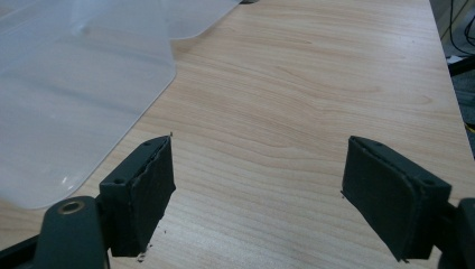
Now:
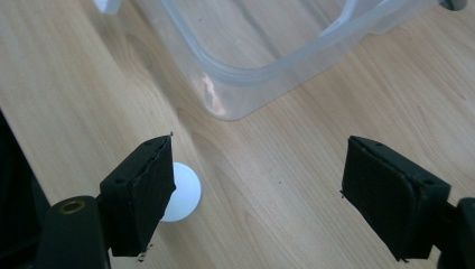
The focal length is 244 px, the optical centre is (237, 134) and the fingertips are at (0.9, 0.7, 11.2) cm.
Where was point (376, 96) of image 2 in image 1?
[232, 81]
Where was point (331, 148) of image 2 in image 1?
[212, 151]
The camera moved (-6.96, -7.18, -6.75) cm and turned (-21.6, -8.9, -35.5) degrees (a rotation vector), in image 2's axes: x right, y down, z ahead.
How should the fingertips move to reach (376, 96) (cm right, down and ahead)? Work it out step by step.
Same point in image 1: (232, 81)
Lens distortion: small
With the camera's turn undone = (232, 81) rotated by (21.6, 8.9, 35.5) degrees = (340, -4)
Shift in y = -4 - 96 = -100 px
Pixels from centre = -4 - 134 = -138 px
Depth = (focal length * move down - pixels from centre * move ahead) / shift = (244 * (-7.18) - (-138) * (-6.75)) / (-100) = (-1751.92 - 931.5) / (-100) = -2683.42 / (-100) = 26.8 cm
Right of the camera: about 15.5 cm
Down from the camera: about -4.1 cm
From the fingertips = (right, down, depth) - fingertips = (15.5, -4.1, 26.8) - (0.9, 0.7, 11.2) = (14.6, -4.8, 15.6) cm
Would closing now pinch that exact spot? no
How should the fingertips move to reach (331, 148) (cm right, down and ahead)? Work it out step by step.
Same point in image 1: (212, 151)
Lens distortion: small
With the camera's turn undone = (212, 151) rotated by (21.6, 8.9, 35.5) degrees = (271, 55)
Shift in y = 55 - 148 = -93 px
Pixels from centre = 55 - 134 = -79 px
Depth = (focal length * move down - pixels from centre * move ahead) / shift = (244 * (-7.18) - (-79) * (-6.75)) / (-93) = (-1751.92 - 533.25) / (-93) = -2285.17 / (-93) = 24.6 cm
Right of the camera = (x - centre x) * depth / focal length = (331 - 237) * 24.6 / 244 = 9.5 cm
Down from the camera = (y - centre y) * depth / focal length = (148 - 134) * 24.6 / 244 = 1.4 cm
From the fingertips = (right, down, depth) - fingertips = (9.5, 1.4, 24.6) - (0.9, 0.7, 11.2) = (8.6, 0.7, 13.4) cm
Would closing now pinch that exact spot? no
